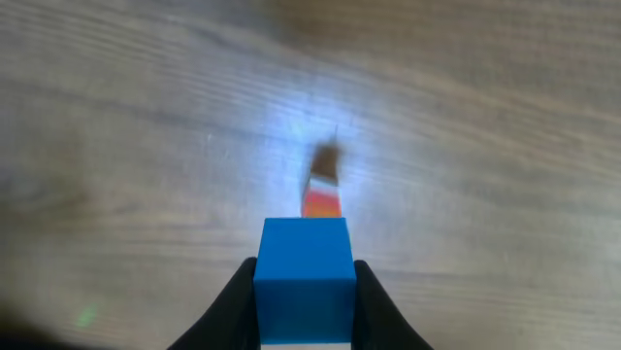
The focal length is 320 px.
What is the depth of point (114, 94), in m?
0.25
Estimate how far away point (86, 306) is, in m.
0.33
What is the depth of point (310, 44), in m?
0.23
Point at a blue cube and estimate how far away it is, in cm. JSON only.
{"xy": [305, 272], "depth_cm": 7.9}
